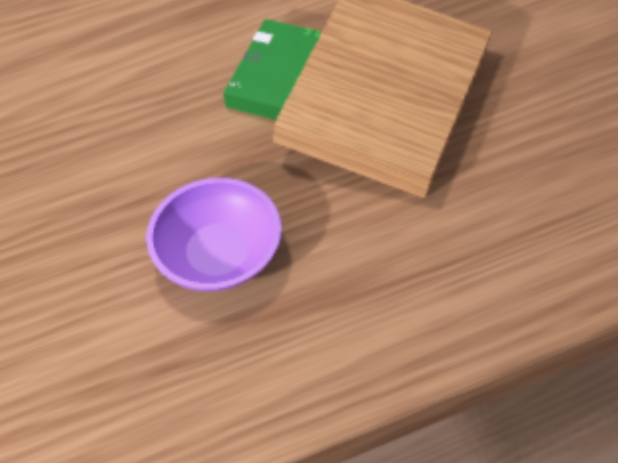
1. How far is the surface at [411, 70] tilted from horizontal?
roughly 9 degrees
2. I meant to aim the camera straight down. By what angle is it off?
roughly 36 degrees
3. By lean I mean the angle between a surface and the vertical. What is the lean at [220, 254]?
roughly 90 degrees
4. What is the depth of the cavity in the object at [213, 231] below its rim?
roughly 20 mm
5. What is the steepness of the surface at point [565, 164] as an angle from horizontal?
roughly 0 degrees
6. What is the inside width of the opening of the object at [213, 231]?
roughly 79 mm
